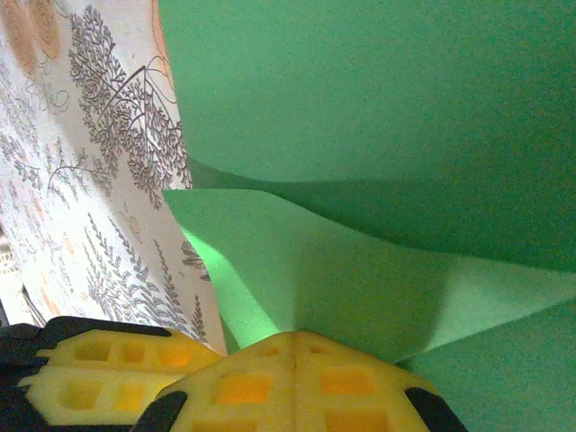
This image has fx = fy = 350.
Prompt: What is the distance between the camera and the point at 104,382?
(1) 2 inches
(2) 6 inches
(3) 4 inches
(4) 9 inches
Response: 3

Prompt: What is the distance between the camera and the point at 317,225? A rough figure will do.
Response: 3 inches

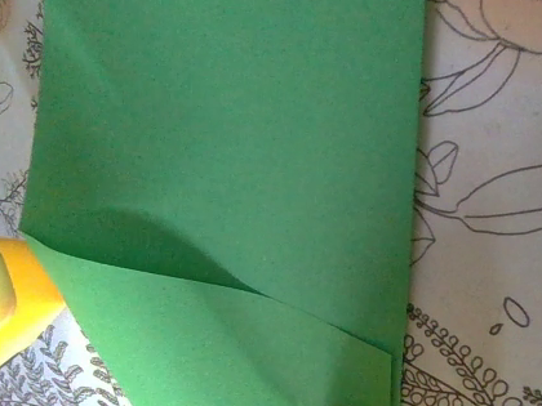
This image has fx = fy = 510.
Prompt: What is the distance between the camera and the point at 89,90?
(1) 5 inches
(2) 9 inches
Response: 1

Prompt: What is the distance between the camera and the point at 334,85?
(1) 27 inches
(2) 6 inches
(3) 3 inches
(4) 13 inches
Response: 3

